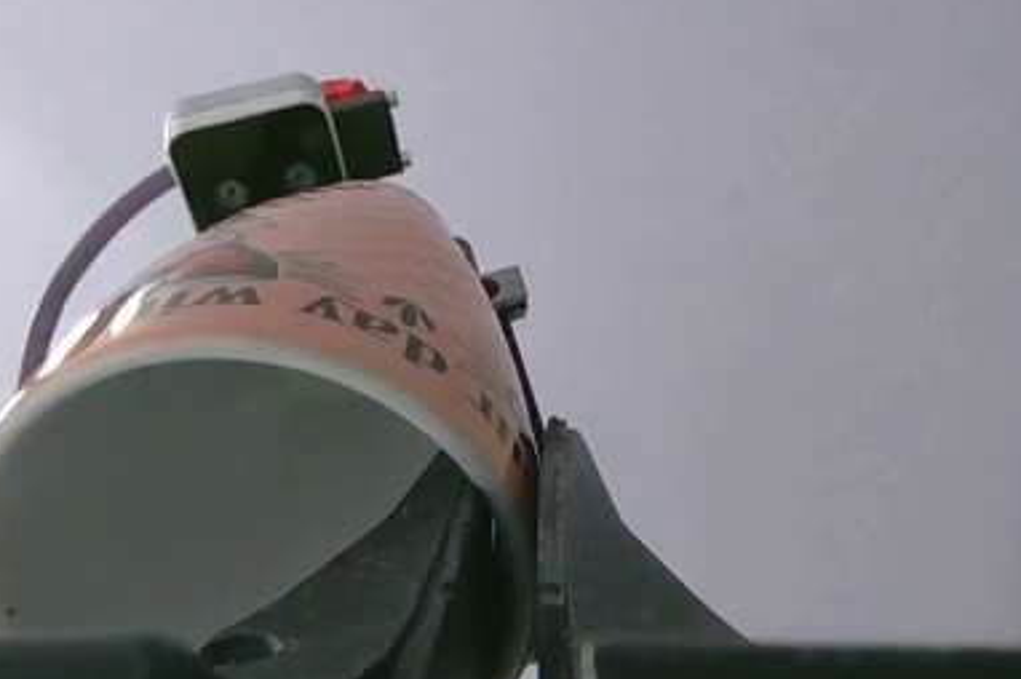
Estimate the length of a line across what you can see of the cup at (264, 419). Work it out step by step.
Actual span ≈ 5.7 cm
Endpoints: (28, 384), (533, 459)
Span in the image = √((533 - 28)² + (459 - 384)²) = 511 px
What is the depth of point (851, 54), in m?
0.754
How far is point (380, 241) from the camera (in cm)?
14.3
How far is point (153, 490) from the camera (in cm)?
14.6
